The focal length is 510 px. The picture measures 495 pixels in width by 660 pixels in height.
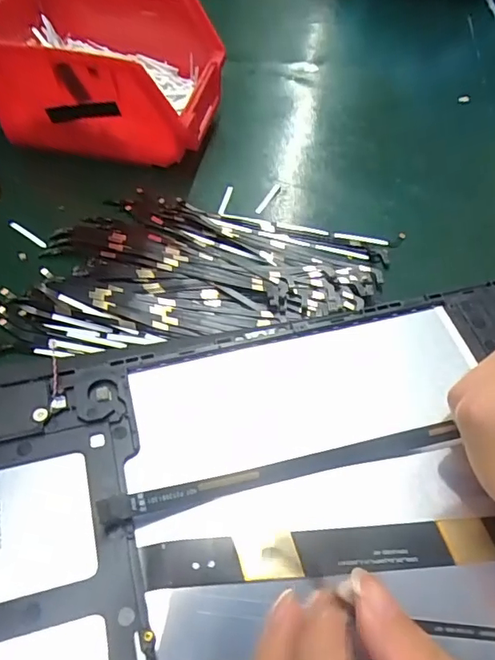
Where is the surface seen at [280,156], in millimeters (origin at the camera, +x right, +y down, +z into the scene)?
(23, -119, 364)

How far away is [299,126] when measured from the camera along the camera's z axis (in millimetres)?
386

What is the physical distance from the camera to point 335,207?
33.3cm

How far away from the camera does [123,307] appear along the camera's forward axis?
0.885 ft

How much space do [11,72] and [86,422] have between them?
0.791ft

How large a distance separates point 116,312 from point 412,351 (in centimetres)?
15.0

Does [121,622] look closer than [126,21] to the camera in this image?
Yes

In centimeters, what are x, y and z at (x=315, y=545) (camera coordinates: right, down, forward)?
(2.1, 6.7, 15.5)

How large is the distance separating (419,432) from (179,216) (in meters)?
0.206

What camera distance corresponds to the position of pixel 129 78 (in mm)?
297

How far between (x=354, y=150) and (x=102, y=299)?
21.3cm

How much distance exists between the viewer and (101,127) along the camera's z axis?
0.335m

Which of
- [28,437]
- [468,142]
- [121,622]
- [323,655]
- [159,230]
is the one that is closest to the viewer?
[323,655]

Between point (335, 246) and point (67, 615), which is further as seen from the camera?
point (335, 246)

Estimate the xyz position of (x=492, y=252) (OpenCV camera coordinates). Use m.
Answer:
(0.150, -0.047, 0.317)

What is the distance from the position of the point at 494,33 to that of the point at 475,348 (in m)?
0.426

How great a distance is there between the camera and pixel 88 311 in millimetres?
269

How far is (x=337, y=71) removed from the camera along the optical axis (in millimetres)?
446

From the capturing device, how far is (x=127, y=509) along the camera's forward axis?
151 mm

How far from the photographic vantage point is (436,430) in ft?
0.576

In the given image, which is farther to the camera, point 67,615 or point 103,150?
point 103,150

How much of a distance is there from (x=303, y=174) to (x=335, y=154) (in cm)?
3.3

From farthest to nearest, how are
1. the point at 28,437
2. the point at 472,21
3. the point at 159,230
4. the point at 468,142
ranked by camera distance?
1. the point at 472,21
2. the point at 468,142
3. the point at 159,230
4. the point at 28,437
